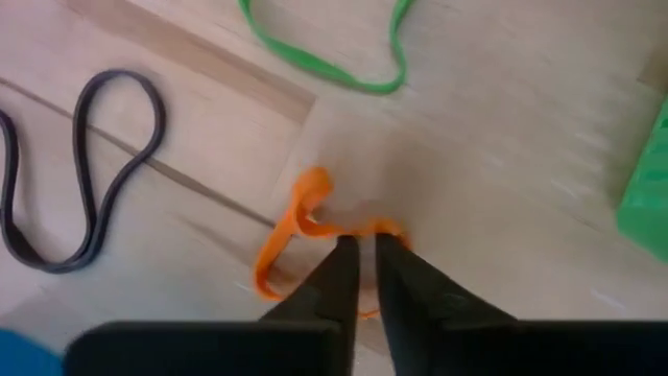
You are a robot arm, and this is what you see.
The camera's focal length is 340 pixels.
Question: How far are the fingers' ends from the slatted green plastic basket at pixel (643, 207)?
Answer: Around 0.074 metres to the slatted green plastic basket at pixel (643, 207).

